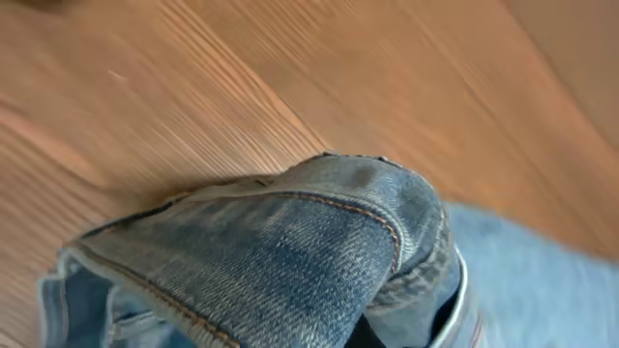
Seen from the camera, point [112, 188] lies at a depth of 10.0 inches.
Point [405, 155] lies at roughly 14.6 inches from the camera.
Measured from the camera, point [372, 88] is 14.3 inches away.
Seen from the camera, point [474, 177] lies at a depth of 16.0 inches.
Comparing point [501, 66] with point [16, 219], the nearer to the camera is point [16, 219].
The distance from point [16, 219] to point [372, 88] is 13.6 inches.
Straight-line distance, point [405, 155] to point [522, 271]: 8.5 inches.
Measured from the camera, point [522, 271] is 15.5 inches away.
